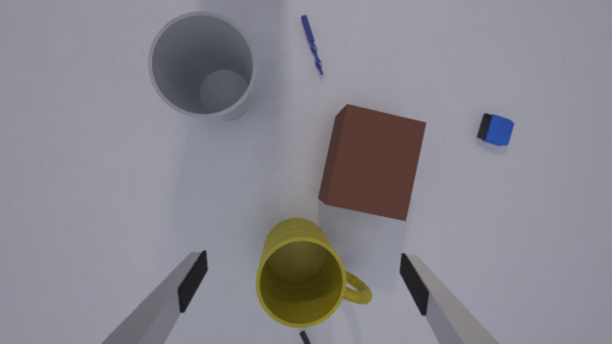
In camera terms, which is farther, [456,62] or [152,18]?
[456,62]

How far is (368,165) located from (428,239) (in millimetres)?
133

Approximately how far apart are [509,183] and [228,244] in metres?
0.32

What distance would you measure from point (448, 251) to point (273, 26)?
0.31 meters

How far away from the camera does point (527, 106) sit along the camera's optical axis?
34.7 centimetres

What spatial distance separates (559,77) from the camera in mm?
350

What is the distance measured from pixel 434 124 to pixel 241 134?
213mm

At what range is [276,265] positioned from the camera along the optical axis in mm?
321

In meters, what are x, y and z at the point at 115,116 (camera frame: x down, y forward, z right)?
(-0.057, 0.312, -0.196)

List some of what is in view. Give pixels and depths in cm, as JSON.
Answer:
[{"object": "mug", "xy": [303, 276], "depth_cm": 32.4}, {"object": "cup", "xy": [204, 66], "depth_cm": 29.8}, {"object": "box", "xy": [372, 161], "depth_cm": 27.0}, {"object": "plug", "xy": [495, 129], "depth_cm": 33.4}]

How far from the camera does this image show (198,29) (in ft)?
0.81

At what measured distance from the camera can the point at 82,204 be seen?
310 millimetres

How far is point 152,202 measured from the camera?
0.32 metres

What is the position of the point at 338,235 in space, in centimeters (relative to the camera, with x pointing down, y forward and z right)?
(6.9, 33.0, 3.5)

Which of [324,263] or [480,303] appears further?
[480,303]

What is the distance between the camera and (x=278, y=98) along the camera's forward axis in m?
0.33

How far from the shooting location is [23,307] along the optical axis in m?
0.31

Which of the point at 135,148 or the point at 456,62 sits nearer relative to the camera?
the point at 135,148
